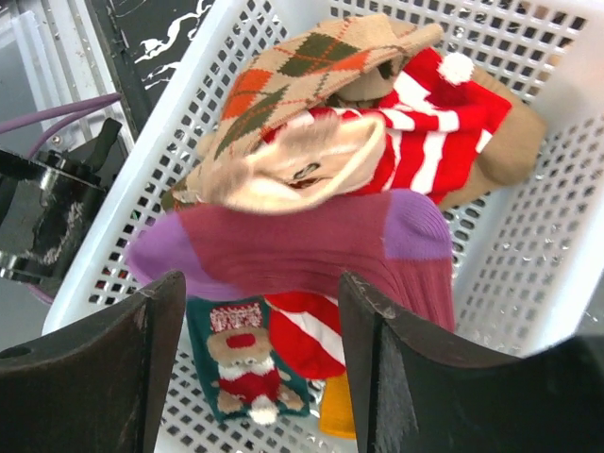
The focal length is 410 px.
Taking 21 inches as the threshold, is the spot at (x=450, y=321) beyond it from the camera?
No.
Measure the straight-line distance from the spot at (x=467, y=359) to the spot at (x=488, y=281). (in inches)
From the spot at (x=467, y=359) to the spot at (x=488, y=281) it is 9.0 inches.
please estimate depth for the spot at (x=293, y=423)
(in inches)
The estimated depth of the spot at (x=293, y=423) from the camera is 11.4 inches.
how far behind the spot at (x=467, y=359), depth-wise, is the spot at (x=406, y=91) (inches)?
The distance from the camera to the spot at (x=406, y=91) exceeds that to the spot at (x=467, y=359) by 8.5 inches.
